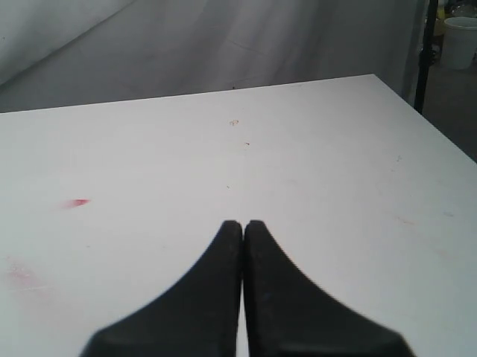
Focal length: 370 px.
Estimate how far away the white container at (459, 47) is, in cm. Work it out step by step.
True size ~ 34.0 cm
Edges: (457, 68), (462, 17)
Size in the image = sqrt((462 - 457)**2 + (68 - 17)**2) = 51 px
Depth = focal length * true size / size in the image = 370 * 34.0 / 51 = 246.7 cm
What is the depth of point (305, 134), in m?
0.526
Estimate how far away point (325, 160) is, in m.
0.468
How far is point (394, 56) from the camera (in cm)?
101.5
